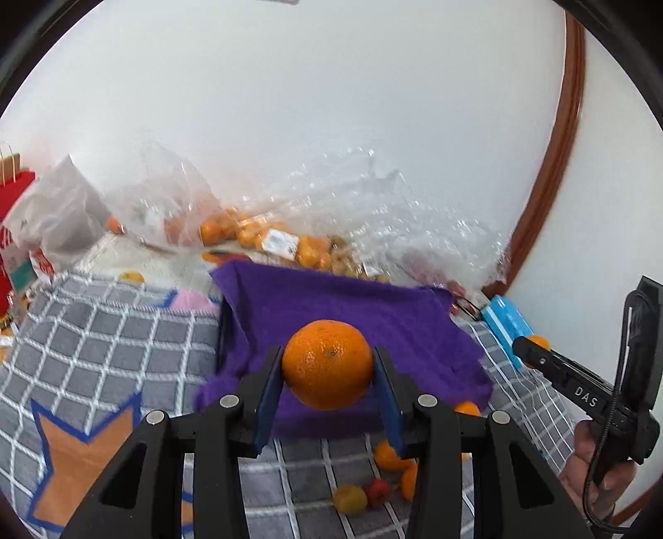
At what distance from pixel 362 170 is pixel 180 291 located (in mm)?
322

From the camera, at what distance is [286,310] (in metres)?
0.315

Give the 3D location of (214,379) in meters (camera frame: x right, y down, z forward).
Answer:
(-0.086, 0.069, 0.171)

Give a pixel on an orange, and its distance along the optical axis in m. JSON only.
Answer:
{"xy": [327, 364], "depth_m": 0.099}

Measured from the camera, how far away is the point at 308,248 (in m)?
0.409

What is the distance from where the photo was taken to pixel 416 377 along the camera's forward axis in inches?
11.38

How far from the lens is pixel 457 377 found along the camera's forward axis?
0.304 m

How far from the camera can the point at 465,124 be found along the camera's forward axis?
41.2 cm

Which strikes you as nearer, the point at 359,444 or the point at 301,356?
the point at 301,356

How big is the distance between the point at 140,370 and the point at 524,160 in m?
0.872

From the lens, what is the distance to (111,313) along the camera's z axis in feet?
0.682

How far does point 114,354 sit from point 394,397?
0.252 meters

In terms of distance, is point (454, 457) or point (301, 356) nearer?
point (454, 457)

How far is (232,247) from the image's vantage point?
40.5 centimetres

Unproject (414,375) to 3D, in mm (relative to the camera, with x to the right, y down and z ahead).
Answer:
(109, 108, 292)

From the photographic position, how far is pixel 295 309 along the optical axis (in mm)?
323

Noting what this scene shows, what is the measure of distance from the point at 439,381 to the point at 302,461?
0.679ft

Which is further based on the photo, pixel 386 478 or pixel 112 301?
pixel 112 301
